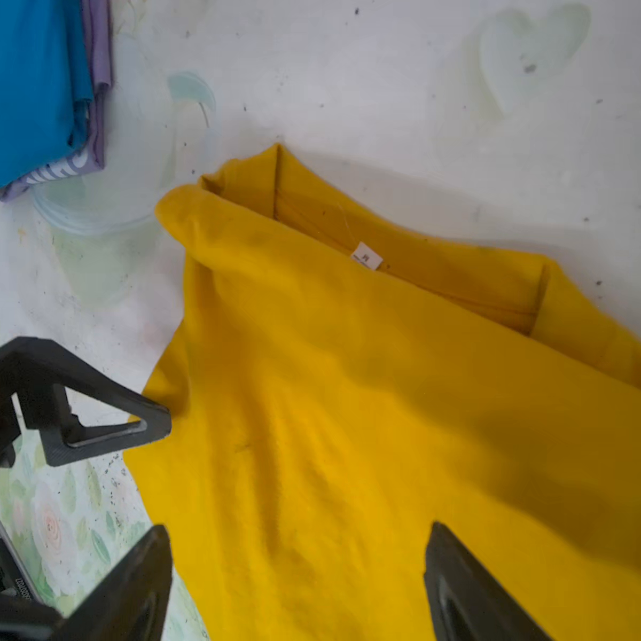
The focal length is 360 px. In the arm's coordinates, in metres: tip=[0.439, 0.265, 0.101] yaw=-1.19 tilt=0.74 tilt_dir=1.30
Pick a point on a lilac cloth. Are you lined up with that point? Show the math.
Lilac cloth: pixel (100, 83)
Going straight down, the gripper lands at: (378, 469)
Offset right in the picture ~ -0.227 m
Offset up in the picture ~ 0.221 m
Picture right, in the arm's axes = (cos(yaw), sin(yaw)) = (cos(-1.19), sin(-1.19)) = (0.372, -0.928)
Picture up, in the arm's axes = (-sin(yaw), cos(yaw)) = (0.928, 0.372)
Move = offset right * picture right + offset up * picture up = -0.227 * (0.372, -0.928) + 0.221 * (0.928, 0.372) = (0.121, 0.293) m
Goal = tip + move = (0.439, 0.265) + (0.121, 0.293) = (0.560, 0.558) m
Length of the move = sqrt(0.121**2 + 0.293**2) = 0.317 m
Lined up (within 0.02 m)? 0.317 >= 0.02, so no
